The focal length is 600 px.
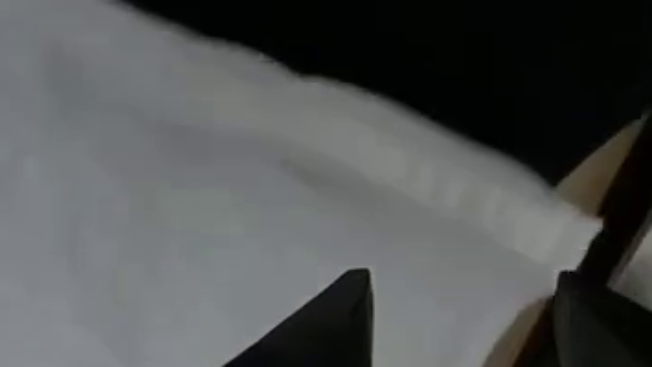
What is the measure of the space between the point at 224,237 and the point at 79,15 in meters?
0.067

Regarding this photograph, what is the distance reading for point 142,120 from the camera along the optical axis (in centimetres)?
16.1

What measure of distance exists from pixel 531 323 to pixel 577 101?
75 millimetres

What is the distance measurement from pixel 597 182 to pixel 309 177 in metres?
0.088

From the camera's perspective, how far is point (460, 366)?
0.626ft

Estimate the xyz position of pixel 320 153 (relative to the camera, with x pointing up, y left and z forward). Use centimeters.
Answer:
(0.8, 0.1, 16.5)

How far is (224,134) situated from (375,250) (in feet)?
0.176

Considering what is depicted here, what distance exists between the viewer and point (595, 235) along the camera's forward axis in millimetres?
177

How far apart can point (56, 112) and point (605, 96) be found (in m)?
0.146

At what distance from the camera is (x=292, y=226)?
171 millimetres

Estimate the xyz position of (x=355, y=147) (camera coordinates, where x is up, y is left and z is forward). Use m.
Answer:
(0.010, -0.009, 0.163)

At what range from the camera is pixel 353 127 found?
0.528 ft

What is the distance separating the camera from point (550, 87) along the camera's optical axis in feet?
0.520

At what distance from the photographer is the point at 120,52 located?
0.153 meters

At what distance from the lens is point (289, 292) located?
17.9 cm

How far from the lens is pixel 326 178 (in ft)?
0.549

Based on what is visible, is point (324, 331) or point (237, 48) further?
point (237, 48)

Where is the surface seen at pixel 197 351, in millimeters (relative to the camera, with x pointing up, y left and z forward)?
(-51, 38, 186)

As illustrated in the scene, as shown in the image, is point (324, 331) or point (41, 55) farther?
point (41, 55)

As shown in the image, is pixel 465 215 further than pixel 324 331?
Yes

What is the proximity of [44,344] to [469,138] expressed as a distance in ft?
0.443
